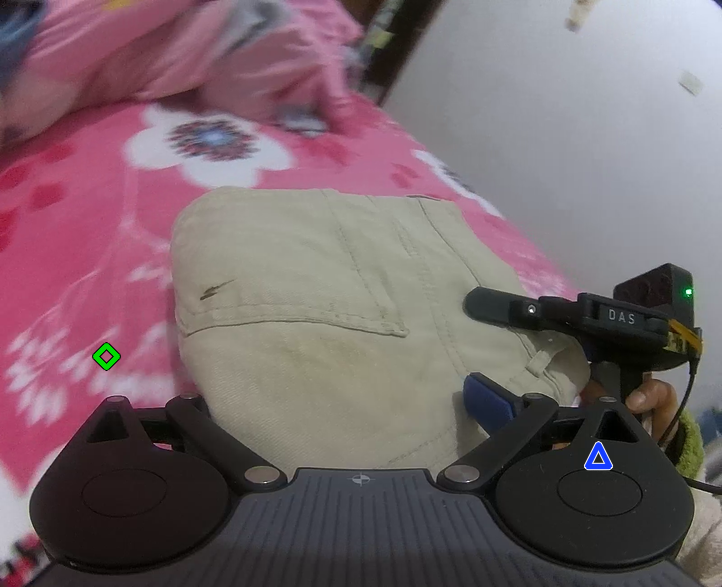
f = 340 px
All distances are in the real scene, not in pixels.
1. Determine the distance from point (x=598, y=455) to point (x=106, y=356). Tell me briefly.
approx 250 mm
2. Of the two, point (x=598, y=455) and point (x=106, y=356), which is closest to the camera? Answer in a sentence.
That would be point (x=598, y=455).
